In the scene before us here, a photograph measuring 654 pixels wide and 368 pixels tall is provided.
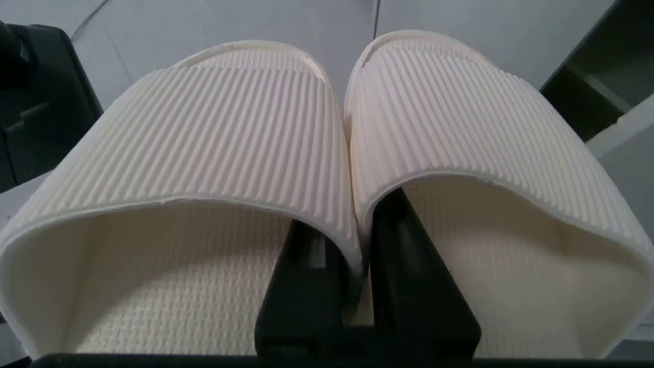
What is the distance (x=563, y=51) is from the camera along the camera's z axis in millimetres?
322

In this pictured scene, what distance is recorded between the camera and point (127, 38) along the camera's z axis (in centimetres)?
99.4

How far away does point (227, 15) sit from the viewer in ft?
3.171

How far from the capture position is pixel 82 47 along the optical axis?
1015 mm

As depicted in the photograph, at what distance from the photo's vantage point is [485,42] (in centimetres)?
39.7

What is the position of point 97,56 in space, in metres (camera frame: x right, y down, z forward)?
(-0.683, -0.377, 0.988)

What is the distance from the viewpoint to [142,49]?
0.968m

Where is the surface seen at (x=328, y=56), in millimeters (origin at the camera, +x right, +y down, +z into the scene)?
(8, -332, 877)

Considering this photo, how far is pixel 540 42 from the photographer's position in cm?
33.9

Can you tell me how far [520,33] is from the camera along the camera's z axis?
353 millimetres

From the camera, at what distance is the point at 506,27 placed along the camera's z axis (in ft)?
1.194

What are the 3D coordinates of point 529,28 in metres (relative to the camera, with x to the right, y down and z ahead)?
(0.211, -0.160, 0.341)
